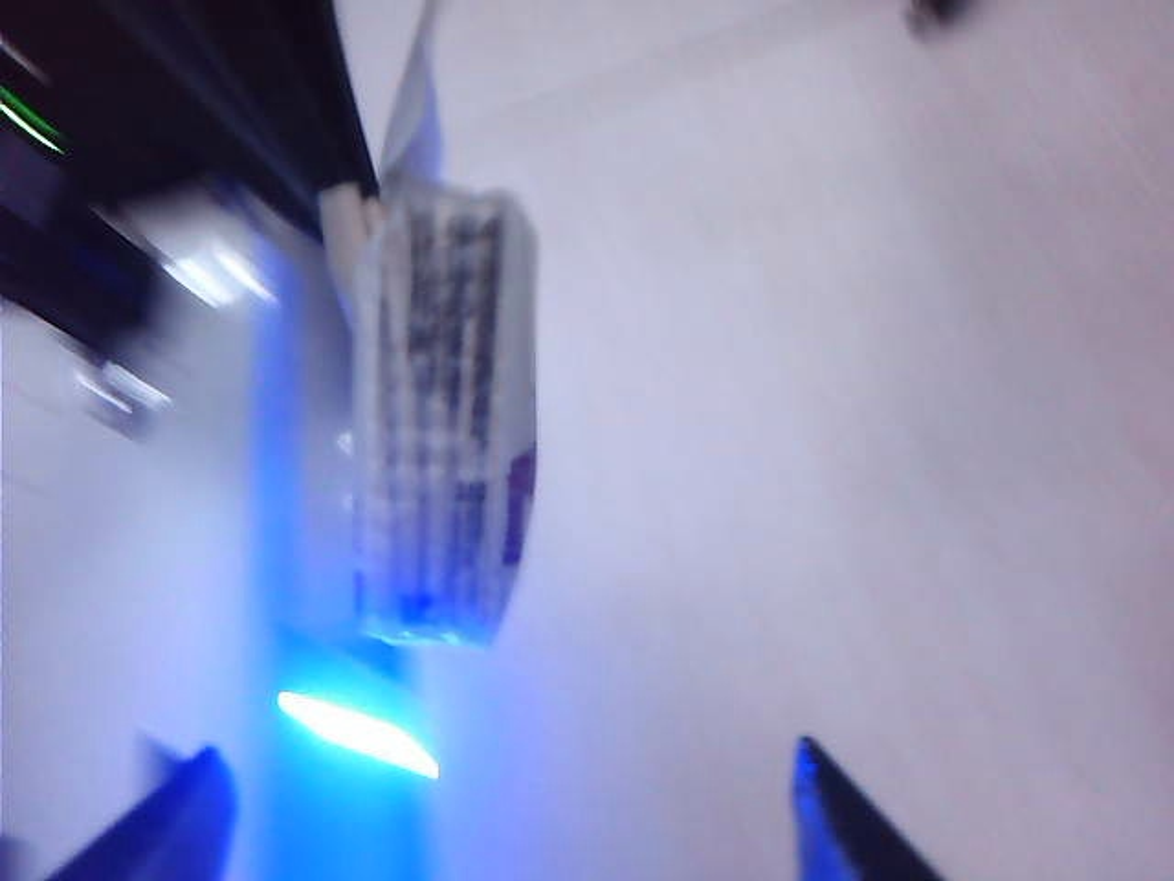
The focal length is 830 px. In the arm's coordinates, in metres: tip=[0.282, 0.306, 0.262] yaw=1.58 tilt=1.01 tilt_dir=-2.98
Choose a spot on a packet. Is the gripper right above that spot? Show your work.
Packet: at (443, 423)
Where the gripper would land: (721, 812)
Error right in the picture ~ -0.021 m
Error up in the picture ~ 0.051 m
Picture right, in the arm's axes = (cos(yaw), sin(yaw)) = (cos(1.58), sin(1.58)) = (-0.009, 1.000)
Picture up, in the arm's axes = (-sin(yaw), cos(yaw)) = (-1.000, -0.009)
Move = error right * picture right + error up * picture up = -0.021 * (-0.009, 1.000) + 0.051 * (-1.000, -0.009) = (-0.051, -0.021) m
Target = tip + move = (0.282, 0.306) + (-0.051, -0.021) = (0.231, 0.285) m
Distance to move = sqrt((-0.051)**2 + (-0.021)**2) = 0.055 m
Lined up (within 0.02 m)? 0.055 >= 0.02, so no
